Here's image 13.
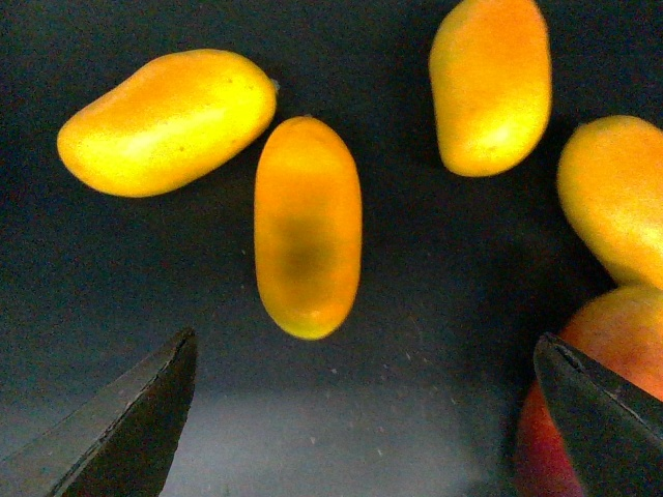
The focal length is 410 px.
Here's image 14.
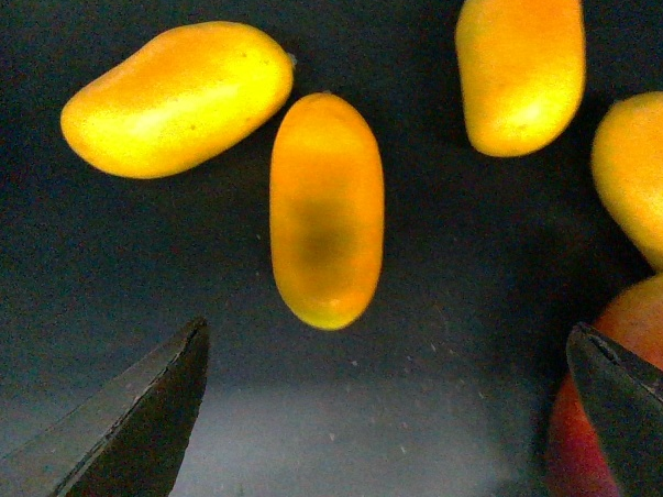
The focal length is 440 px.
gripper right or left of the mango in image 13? right
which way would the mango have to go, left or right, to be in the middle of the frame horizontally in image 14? right
